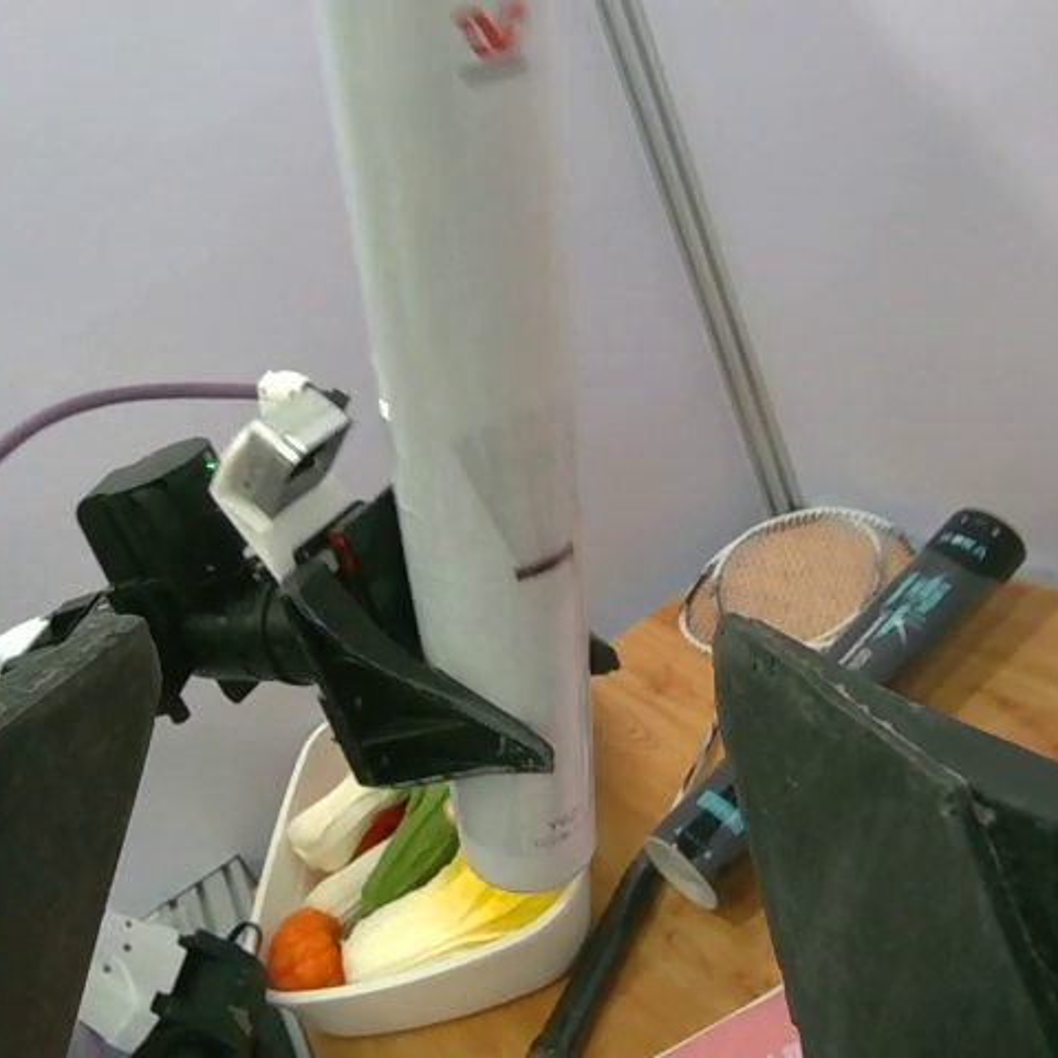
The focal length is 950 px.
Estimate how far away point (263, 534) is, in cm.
38.1
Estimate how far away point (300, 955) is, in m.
0.693
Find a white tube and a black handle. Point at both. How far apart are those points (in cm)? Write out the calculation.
White tube: at (433, 60), depth ≈ 23.9 cm
Black handle: at (616, 931), depth ≈ 66.4 cm
Offset across the image ≈ 42.4 cm
Depth offset = 66.4 − 23.9 = 42.5 cm
Straight-line distance = √(offset across the image² + depth offset²) = √(42.4² + 42.5²) = 60.0 cm
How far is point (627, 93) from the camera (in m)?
0.944
